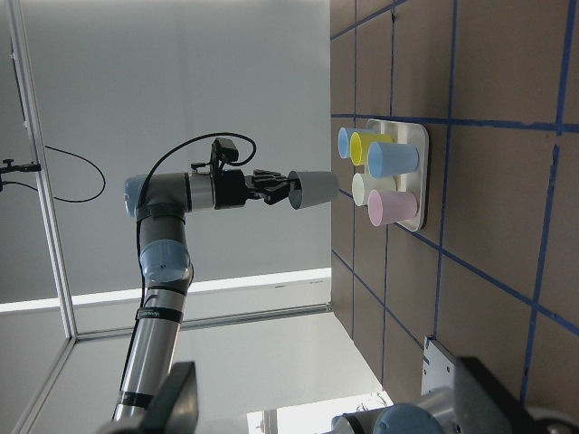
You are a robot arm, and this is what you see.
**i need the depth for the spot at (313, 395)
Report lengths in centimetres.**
around 224 cm

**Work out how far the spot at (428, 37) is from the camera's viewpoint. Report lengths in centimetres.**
around 78 cm

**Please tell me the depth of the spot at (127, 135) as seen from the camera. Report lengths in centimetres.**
around 187 cm

